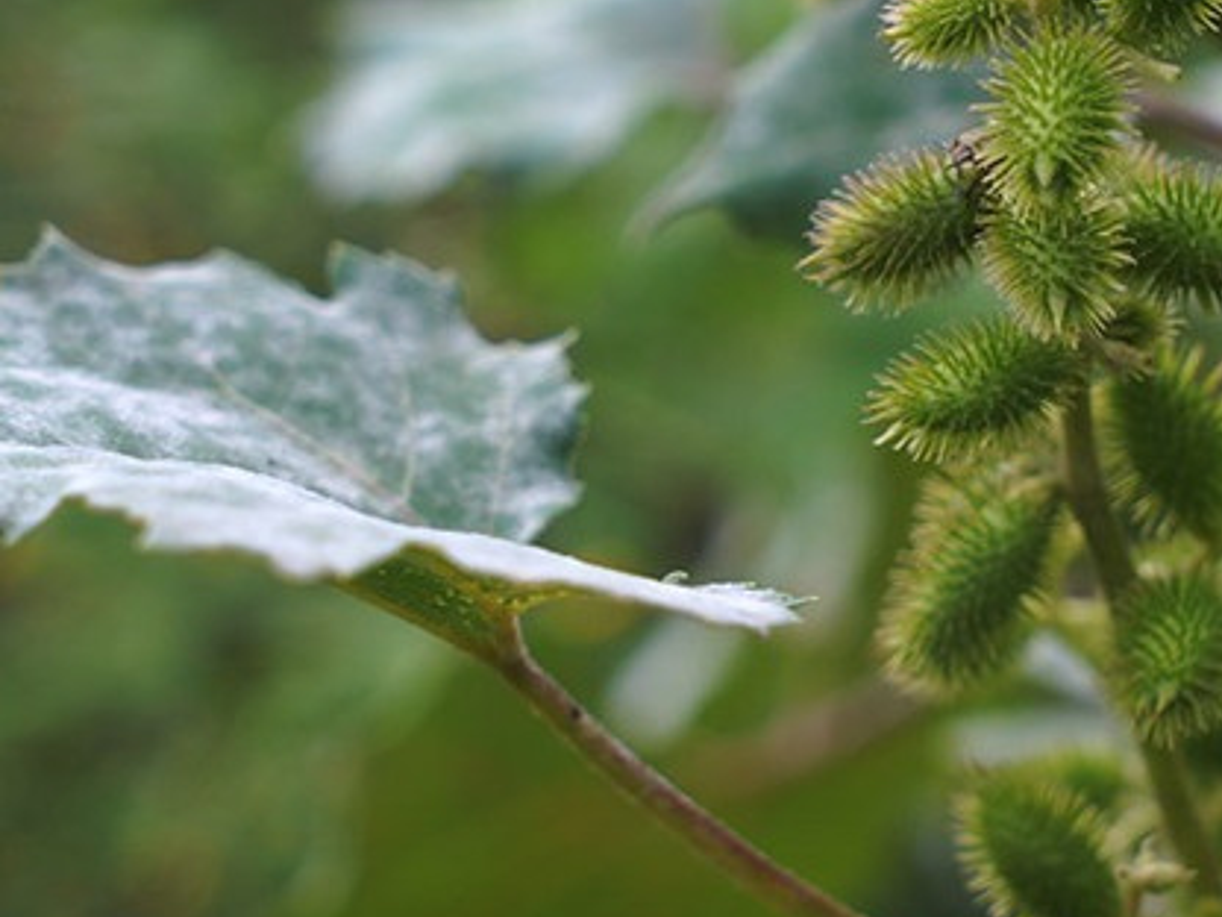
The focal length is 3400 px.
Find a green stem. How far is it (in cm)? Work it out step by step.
Location: (1123, 589)
Endpoints: (1070, 407), (1211, 894)
Apparent span = sqrt((1211 - 1070)**2 + (894 - 407)**2) = 507 px
Real span ~ 4.5 cm
Depth = focal length * real span / apparent span = 3400 * 4.5 / 507 = 30.2 cm
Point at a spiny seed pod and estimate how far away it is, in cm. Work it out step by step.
Location: (967, 583)
Endpoints: (917, 686), (1014, 486)
Apparent span = sqrt((1014 - 917)**2 + (686 - 486)**2) = 222 px
Real span ~ 2.0 cm
Depth = focal length * real span / apparent span = 3400 * 2.0 / 222 = 30.6 cm
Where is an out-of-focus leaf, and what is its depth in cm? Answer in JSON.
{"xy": [536, 51], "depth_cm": 50.9}
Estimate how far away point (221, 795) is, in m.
0.56
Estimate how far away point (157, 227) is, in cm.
70.3
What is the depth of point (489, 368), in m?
0.35
